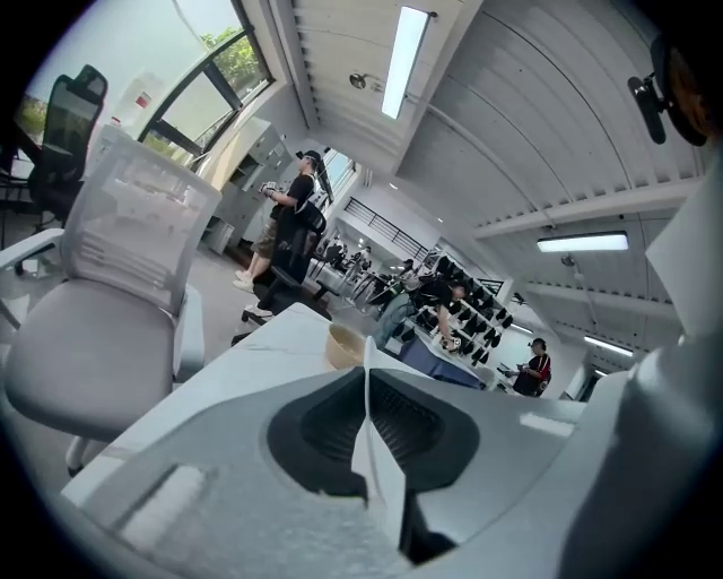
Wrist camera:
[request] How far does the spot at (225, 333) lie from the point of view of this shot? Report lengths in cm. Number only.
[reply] 104.3
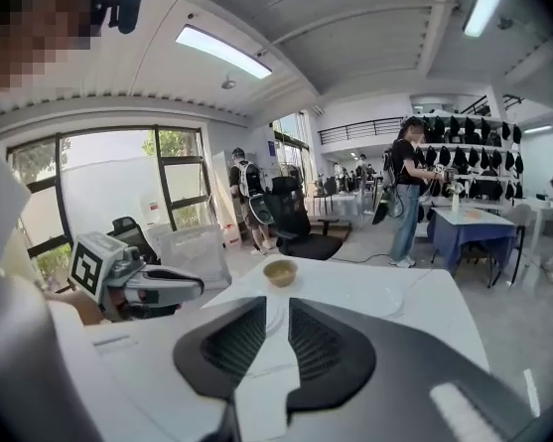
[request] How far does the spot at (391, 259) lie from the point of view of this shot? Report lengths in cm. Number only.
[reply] 150.0
